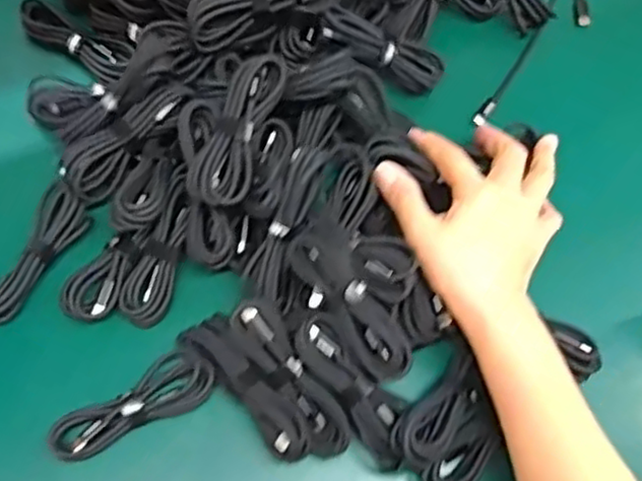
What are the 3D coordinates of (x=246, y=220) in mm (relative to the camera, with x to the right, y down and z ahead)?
(-54, -14, 486)

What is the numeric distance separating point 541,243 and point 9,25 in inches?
18.30

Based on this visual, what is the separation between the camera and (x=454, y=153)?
0.49m

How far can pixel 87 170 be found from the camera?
47.9cm

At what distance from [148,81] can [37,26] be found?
0.533 feet

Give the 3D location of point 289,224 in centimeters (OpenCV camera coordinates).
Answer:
(-2.2, -1.0, 45.6)

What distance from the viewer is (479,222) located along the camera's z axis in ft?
1.51

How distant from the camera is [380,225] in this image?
1.657ft

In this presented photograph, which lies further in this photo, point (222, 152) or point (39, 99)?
point (39, 99)

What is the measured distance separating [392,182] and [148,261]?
178 millimetres

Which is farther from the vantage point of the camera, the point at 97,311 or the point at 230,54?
the point at 230,54

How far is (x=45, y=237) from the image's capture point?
1.544ft

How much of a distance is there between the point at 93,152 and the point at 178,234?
85 mm

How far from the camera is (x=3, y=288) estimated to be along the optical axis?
441 millimetres

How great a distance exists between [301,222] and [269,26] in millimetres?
158

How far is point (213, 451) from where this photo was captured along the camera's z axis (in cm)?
44.9

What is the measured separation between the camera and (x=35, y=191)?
0.51m

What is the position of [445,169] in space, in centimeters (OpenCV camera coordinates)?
(8.4, -4.8, 49.3)

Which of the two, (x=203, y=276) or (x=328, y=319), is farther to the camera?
(x=203, y=276)

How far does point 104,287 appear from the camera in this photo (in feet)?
1.52

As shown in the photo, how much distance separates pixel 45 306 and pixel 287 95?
0.757 feet
